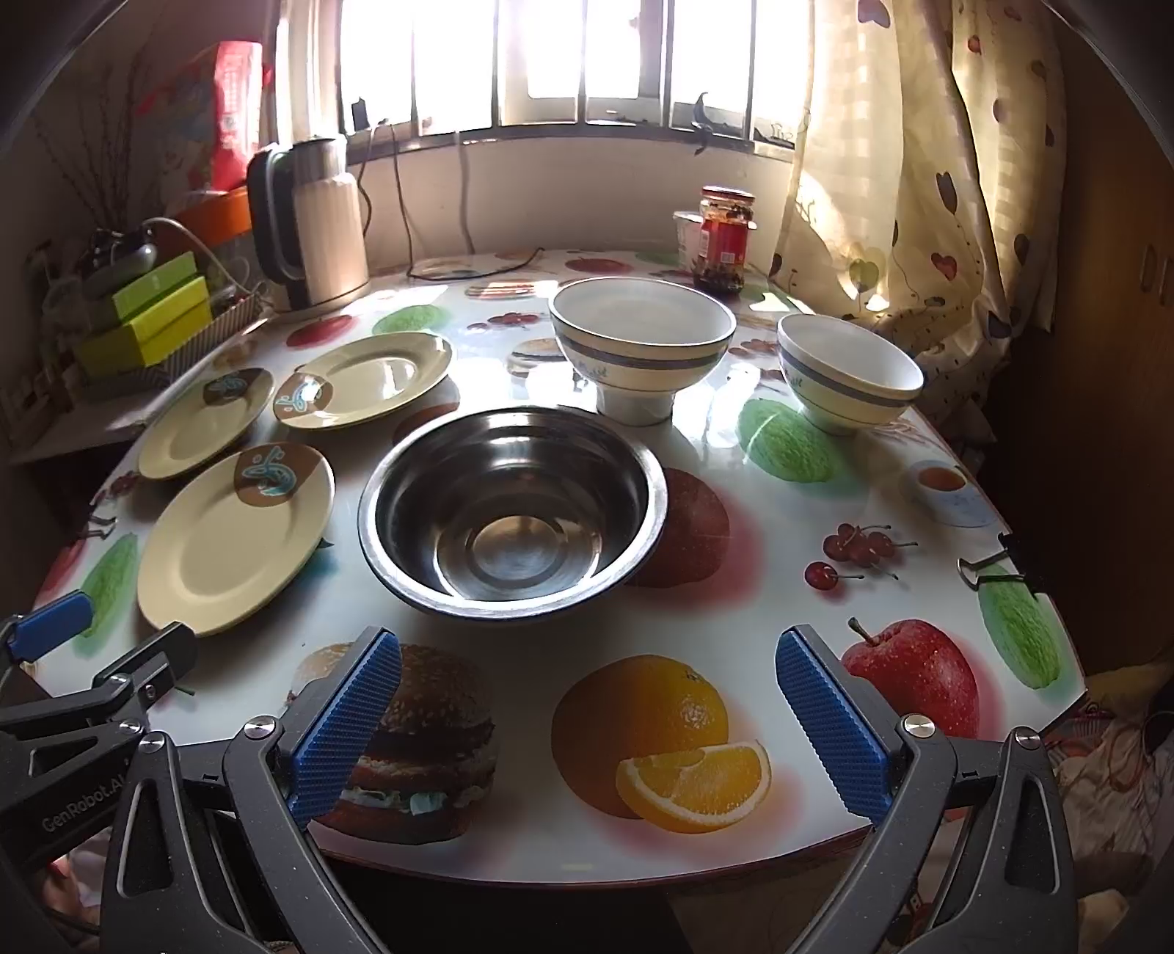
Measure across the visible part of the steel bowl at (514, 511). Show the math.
True span: about 12.6 cm
Opposite edges: (359, 537), (666, 489)
Apparent span = sqrt((666 - 359)^2 + (537 - 489)^2) = 311 px
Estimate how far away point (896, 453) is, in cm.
27.3
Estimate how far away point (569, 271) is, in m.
0.559
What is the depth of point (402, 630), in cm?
17.6
